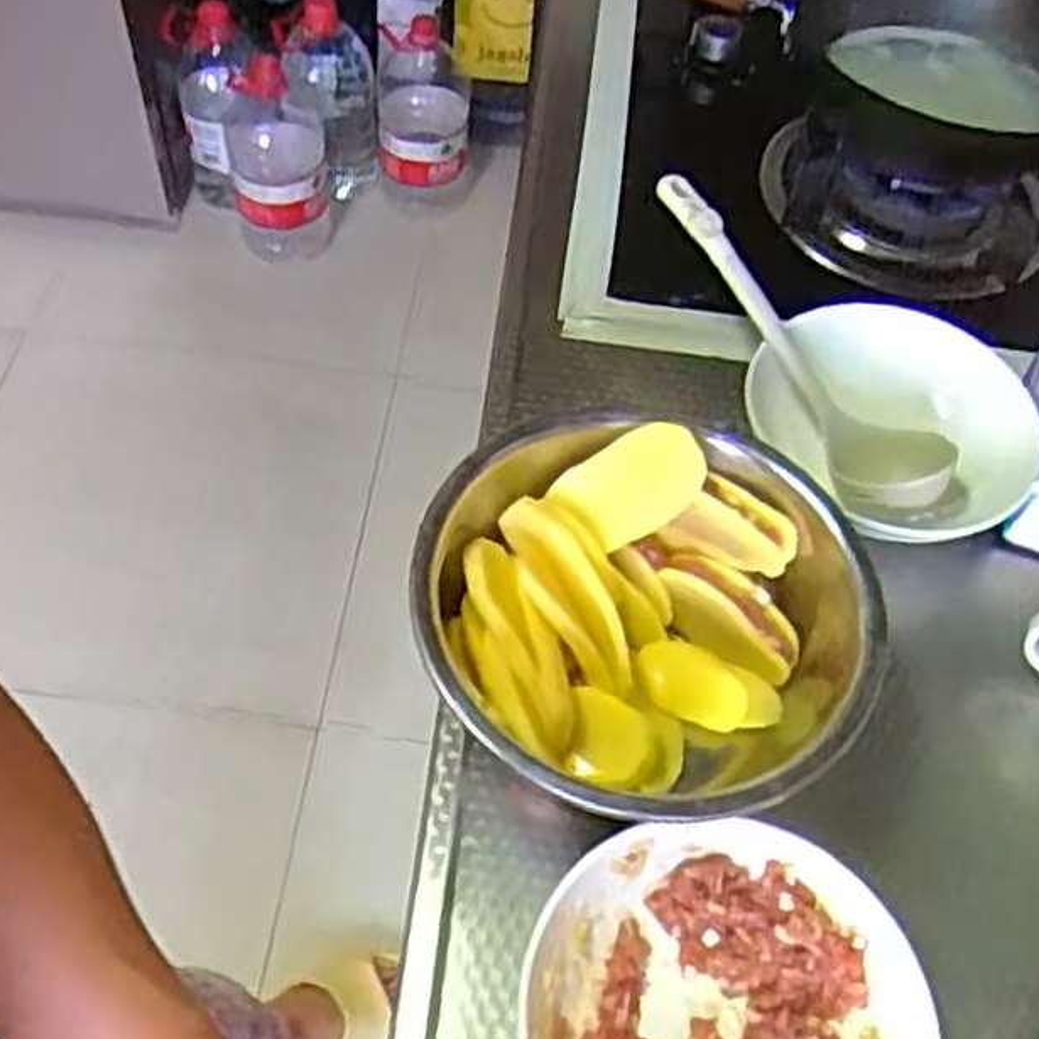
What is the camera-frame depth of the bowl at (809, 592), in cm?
59.9
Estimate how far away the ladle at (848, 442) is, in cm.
72.6
